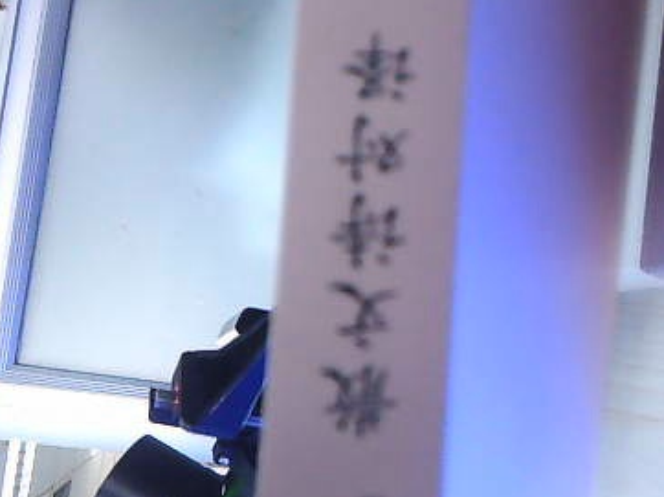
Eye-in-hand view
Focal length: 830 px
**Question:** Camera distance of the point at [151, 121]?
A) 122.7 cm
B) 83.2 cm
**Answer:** B) 83.2 cm

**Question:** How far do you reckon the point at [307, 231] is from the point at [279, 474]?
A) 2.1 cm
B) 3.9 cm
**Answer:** A) 2.1 cm

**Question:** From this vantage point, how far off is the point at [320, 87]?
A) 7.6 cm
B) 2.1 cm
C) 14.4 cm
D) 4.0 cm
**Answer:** A) 7.6 cm

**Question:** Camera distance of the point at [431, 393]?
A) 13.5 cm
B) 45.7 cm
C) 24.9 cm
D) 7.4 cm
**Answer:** D) 7.4 cm

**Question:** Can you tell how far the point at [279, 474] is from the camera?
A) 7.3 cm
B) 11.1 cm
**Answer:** A) 7.3 cm

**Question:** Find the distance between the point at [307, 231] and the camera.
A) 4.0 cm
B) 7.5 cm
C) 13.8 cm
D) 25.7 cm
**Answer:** B) 7.5 cm

